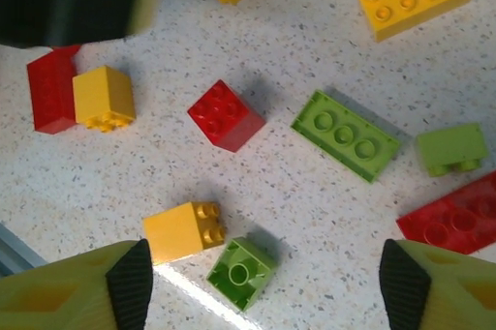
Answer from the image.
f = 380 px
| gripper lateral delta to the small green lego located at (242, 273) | left 0.013 meters |
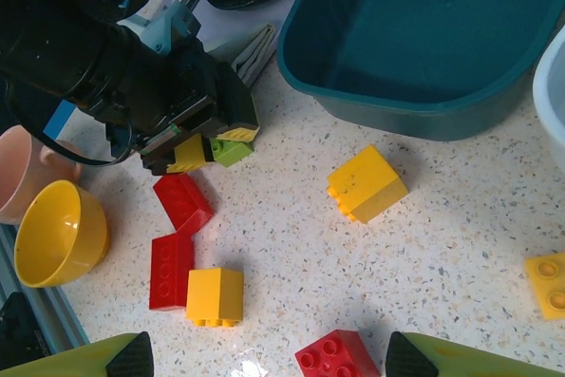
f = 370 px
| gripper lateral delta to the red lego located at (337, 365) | right 0.040 meters |
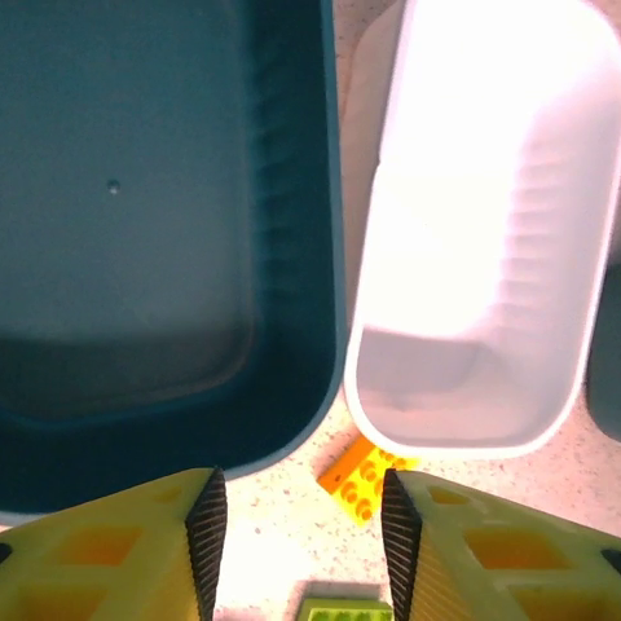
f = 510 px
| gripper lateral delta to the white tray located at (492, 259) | right 0.123 meters |
